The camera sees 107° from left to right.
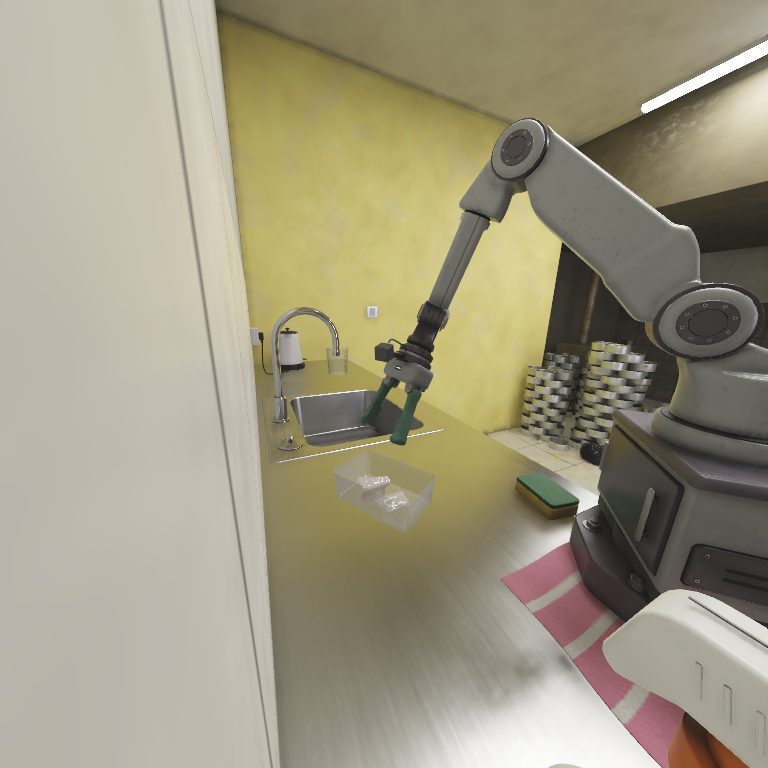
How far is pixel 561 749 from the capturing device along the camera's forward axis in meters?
0.240

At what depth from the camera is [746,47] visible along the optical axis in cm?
154.5

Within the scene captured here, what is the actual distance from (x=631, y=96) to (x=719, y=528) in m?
3.016

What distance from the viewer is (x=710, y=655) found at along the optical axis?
0.084m

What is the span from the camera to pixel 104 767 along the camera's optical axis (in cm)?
2.1

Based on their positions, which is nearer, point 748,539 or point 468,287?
point 748,539

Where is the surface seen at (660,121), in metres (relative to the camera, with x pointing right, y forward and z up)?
(1.987, 2.016, 1.886)

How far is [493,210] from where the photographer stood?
39.9 cm

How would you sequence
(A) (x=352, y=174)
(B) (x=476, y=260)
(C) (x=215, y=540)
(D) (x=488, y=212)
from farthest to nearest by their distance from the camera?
1. (B) (x=476, y=260)
2. (A) (x=352, y=174)
3. (D) (x=488, y=212)
4. (C) (x=215, y=540)

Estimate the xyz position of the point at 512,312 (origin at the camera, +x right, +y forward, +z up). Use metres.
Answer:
(1.249, 2.727, 0.695)

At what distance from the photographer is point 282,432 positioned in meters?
0.829

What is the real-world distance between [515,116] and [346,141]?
4.547 ft

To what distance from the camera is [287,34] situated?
5.004 feet

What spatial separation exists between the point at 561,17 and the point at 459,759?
102.27 inches

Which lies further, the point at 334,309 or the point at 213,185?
the point at 334,309

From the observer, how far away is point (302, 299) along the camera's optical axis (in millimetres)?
1902

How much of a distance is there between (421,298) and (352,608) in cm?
218.7

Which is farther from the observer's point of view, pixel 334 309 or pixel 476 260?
pixel 476 260

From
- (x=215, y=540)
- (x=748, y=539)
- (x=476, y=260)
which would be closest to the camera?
(x=215, y=540)

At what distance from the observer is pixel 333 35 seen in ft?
5.009

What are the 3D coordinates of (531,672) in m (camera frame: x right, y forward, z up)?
(0.153, 0.290, -0.299)

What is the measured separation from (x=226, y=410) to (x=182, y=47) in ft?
0.439

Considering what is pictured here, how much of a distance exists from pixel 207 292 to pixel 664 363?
18.834 feet
